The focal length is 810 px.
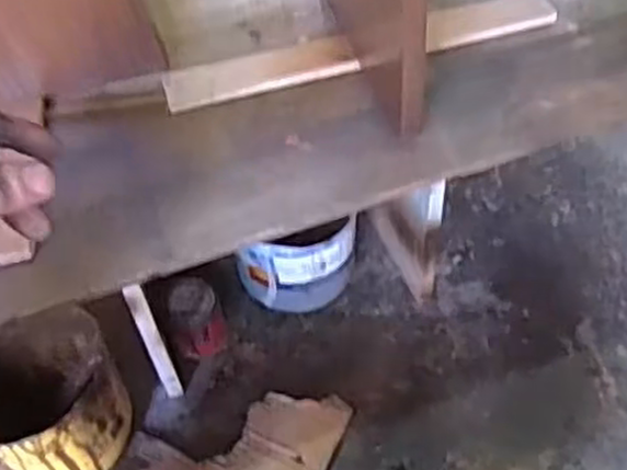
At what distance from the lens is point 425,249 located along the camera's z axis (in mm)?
978

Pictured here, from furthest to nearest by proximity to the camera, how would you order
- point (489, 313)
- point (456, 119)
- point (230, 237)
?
point (489, 313) → point (456, 119) → point (230, 237)

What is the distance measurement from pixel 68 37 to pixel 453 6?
0.362 meters

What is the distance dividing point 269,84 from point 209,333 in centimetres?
38.9

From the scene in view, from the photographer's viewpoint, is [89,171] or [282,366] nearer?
[89,171]

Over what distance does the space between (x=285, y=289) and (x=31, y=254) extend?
0.425m

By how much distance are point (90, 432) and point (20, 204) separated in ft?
1.796

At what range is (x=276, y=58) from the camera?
74.3 cm

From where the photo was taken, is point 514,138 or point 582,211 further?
point 582,211

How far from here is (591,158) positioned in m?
1.212

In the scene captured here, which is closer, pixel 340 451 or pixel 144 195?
pixel 144 195

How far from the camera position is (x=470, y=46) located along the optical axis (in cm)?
74.9

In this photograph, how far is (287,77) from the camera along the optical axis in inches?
28.51

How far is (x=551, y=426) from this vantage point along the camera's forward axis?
961 millimetres

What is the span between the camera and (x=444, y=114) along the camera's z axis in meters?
0.700

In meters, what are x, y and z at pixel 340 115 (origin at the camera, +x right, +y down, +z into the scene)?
(0.023, -0.103, 0.698)

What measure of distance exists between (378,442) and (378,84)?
17.74 inches

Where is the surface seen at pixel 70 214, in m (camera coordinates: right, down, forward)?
(-0.188, -0.016, 0.628)

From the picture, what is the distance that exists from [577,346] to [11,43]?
741 mm

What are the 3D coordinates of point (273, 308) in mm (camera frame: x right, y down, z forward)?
(-51, 94, 1039)

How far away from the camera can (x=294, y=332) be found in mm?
1054

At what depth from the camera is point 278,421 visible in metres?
0.939

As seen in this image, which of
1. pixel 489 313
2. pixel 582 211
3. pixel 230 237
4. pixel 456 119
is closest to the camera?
pixel 230 237
